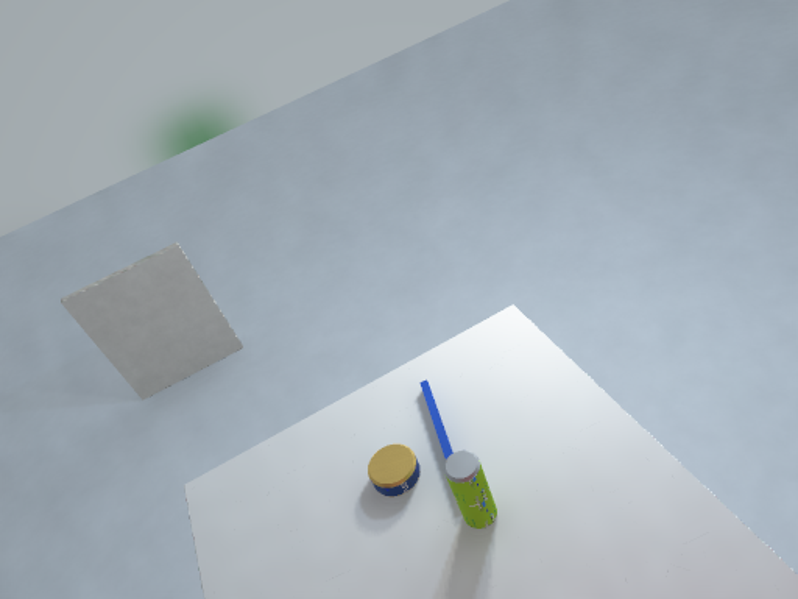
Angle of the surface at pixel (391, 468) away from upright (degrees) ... 90°
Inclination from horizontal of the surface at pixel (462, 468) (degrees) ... 1°
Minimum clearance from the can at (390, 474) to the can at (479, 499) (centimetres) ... 10 centimeters
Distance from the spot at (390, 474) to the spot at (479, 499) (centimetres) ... 18 centimeters
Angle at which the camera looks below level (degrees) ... 38°
